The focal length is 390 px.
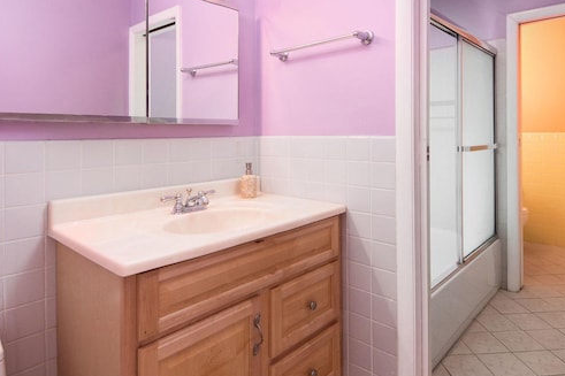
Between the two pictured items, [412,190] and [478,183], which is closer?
[412,190]

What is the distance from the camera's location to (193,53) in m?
1.71

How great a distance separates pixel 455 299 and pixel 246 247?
1443 mm

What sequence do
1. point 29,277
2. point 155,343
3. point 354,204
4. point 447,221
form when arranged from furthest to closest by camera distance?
point 447,221 → point 354,204 → point 29,277 → point 155,343

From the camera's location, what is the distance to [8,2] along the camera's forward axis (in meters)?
1.18

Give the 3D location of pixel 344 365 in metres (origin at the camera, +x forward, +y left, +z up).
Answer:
(1.72, -0.27, -0.76)

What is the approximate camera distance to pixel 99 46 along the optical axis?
1393 mm

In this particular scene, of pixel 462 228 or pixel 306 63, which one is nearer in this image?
pixel 306 63

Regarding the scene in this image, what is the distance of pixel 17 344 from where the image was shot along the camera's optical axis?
4.16ft

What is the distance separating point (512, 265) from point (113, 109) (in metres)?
2.86

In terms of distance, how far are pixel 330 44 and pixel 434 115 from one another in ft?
3.31

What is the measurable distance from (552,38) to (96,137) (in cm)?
425

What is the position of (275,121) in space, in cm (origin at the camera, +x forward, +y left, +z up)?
(192, 3, 33)

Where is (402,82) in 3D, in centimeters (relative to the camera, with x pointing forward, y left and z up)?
(147, -45, 40)

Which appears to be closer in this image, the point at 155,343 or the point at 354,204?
the point at 155,343

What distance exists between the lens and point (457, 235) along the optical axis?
246cm

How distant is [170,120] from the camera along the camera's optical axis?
5.27 feet

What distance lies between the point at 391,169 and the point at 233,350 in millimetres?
864

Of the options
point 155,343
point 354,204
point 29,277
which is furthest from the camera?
point 354,204

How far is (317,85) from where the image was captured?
1.73 metres

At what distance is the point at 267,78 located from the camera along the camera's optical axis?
1929 mm

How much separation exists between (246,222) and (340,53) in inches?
31.8

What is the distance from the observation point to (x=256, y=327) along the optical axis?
127cm
